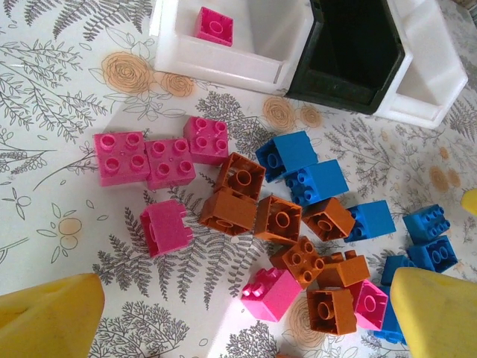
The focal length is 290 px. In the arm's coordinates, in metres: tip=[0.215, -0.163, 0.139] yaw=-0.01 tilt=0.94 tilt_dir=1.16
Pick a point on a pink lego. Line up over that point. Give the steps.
Pink lego: pixel (267, 297)
Spot straight below the gripper: (159, 293)
Offset right in the image ≈ 0.065 m
Offset up in the image ≈ -0.003 m
Image right, in the arm's axes = (cos(yaw), sin(yaw)) = (cos(-0.01), sin(-0.01)) = (1.000, -0.010)
Image up, in the arm's axes = (-sin(yaw), cos(yaw)) = (0.010, 1.000)
Move = offset right * image right + offset up * image up = 0.065 * (1.000, -0.010) + (-0.003) * (0.010, 1.000) = (0.065, -0.004) m
Goal = tip + move = (0.215, -0.163) + (0.065, -0.004) = (0.280, -0.167) m
Distance to move = sqrt(0.065^2 + (-0.004)^2) = 0.065 m
Lined up to begin with (within 0.02 m)? 0.065 >= 0.02, so no
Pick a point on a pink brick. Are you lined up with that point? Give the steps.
Pink brick: pixel (206, 134)
Spot straight below the gripper: (159, 293)
Offset right in the image ≈ 0.020 m
Offset up in the image ≈ 0.116 m
Image right, in the arm's axes = (cos(yaw), sin(yaw)) = (cos(-0.01), sin(-0.01)) = (1.000, -0.010)
Image up, in the arm's axes = (-sin(yaw), cos(yaw)) = (0.010, 1.000)
Move = offset right * image right + offset up * image up = 0.020 * (1.000, -0.010) + 0.116 * (0.010, 1.000) = (0.021, 0.116) m
Goal = tip + move = (0.215, -0.163) + (0.021, 0.116) = (0.236, -0.047) m
Distance to move = sqrt(0.021^2 + 0.116^2) = 0.118 m
Lined up (within 0.02 m)? 0.118 >= 0.02, so no
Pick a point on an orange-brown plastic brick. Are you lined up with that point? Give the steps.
Orange-brown plastic brick: pixel (300, 259)
Spot straight below the gripper: (159, 293)
Offset right in the image ≈ 0.101 m
Offset up in the image ≈ 0.025 m
Image right, in the arm's axes = (cos(yaw), sin(yaw)) = (cos(-0.01), sin(-0.01)) = (1.000, -0.010)
Image up, in the arm's axes = (-sin(yaw), cos(yaw)) = (0.010, 1.000)
Move = offset right * image right + offset up * image up = 0.101 * (1.000, -0.010) + 0.025 * (0.010, 1.000) = (0.101, 0.024) m
Goal = tip + move = (0.215, -0.163) + (0.101, 0.024) = (0.316, -0.139) m
Distance to move = sqrt(0.101^2 + 0.024^2) = 0.104 m
Lined up (within 0.02 m)? 0.104 >= 0.02, so no
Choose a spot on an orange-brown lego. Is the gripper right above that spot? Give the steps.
Orange-brown lego: pixel (326, 218)
Spot straight below the gripper: (159, 293)
Offset right in the image ≈ 0.133 m
Offset up in the image ≈ 0.061 m
Image right, in the arm's axes = (cos(yaw), sin(yaw)) = (cos(-0.01), sin(-0.01)) = (1.000, -0.010)
Image up, in the arm's axes = (-sin(yaw), cos(yaw)) = (0.010, 1.000)
Move = offset right * image right + offset up * image up = 0.133 * (1.000, -0.010) + 0.061 * (0.010, 1.000) = (0.134, 0.060) m
Goal = tip + move = (0.215, -0.163) + (0.134, 0.060) = (0.349, -0.103) m
Distance to move = sqrt(0.134^2 + 0.060^2) = 0.147 m
Lined up (within 0.02 m)? 0.147 >= 0.02, so no
